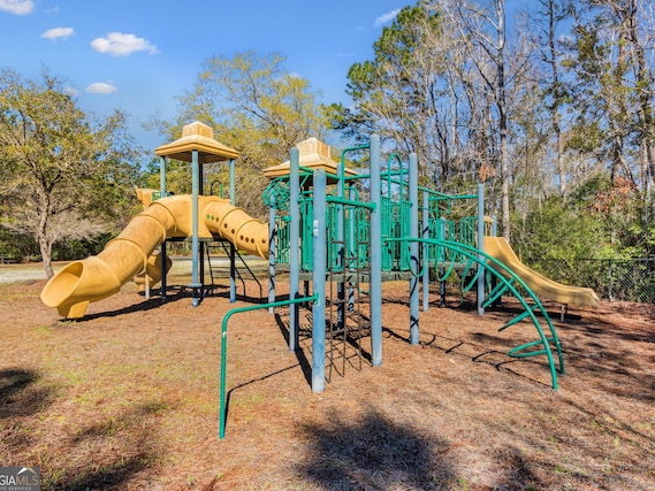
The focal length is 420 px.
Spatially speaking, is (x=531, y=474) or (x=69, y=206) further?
(x=69, y=206)

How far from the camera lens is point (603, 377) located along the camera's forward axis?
16.5ft

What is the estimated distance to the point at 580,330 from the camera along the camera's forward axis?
25.5 feet

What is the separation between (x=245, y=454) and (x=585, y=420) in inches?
120

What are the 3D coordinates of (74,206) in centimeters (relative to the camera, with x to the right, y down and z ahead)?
(-1013, -157, 1688)

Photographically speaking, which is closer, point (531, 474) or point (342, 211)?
point (531, 474)

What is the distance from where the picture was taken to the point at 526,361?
5.70 meters

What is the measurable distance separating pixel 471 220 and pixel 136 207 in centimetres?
2263

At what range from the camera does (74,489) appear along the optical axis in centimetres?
272

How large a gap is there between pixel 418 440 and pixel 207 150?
29.4 feet

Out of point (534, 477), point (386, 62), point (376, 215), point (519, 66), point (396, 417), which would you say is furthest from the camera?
point (386, 62)

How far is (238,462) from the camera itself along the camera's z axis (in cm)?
305

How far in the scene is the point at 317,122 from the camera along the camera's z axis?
20.8 meters

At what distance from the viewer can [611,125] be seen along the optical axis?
1268cm

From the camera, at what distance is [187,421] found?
12.4ft

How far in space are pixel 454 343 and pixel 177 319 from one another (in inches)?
225

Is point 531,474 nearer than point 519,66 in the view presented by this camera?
Yes

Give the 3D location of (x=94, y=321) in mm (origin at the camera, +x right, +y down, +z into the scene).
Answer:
(-4724, 1544, 8564)

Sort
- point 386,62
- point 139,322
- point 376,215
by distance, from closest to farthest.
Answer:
point 376,215
point 139,322
point 386,62

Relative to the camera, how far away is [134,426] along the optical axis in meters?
3.69

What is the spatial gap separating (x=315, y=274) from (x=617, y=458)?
2946 millimetres

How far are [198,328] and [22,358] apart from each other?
279cm

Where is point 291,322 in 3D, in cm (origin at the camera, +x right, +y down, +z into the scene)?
(-52, 112, 606)
